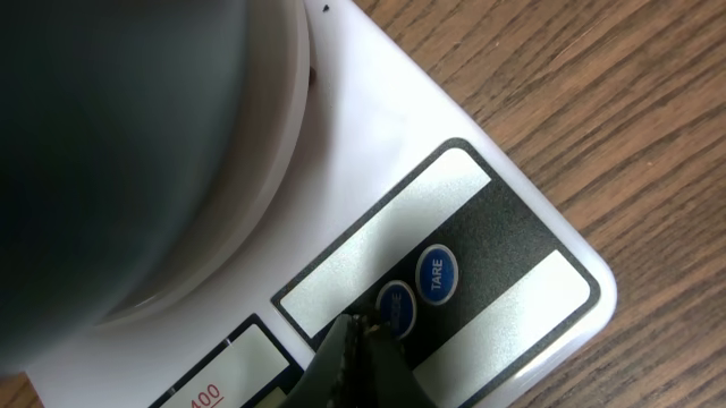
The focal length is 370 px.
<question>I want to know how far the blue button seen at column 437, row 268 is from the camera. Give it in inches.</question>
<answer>approx. 3.8 in</answer>
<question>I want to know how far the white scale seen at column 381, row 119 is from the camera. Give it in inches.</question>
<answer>approx. 3.9 in</answer>
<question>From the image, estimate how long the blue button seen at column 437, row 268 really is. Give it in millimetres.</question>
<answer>approx. 15 mm</answer>
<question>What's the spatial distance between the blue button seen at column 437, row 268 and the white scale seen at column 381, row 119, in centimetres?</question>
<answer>approx. 4.2 cm</answer>
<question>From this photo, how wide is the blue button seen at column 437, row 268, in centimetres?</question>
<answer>approx. 1.1 cm</answer>
